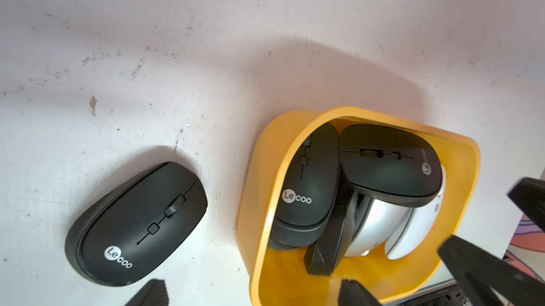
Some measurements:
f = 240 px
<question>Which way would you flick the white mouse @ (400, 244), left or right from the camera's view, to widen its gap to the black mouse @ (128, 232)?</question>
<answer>Right</answer>
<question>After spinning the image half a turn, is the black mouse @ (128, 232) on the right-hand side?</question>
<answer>Yes</answer>
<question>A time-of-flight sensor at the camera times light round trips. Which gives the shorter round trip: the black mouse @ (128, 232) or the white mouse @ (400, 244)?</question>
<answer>The black mouse</answer>
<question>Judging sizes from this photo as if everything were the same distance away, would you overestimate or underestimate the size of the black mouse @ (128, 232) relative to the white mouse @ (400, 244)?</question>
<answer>Overestimate</answer>
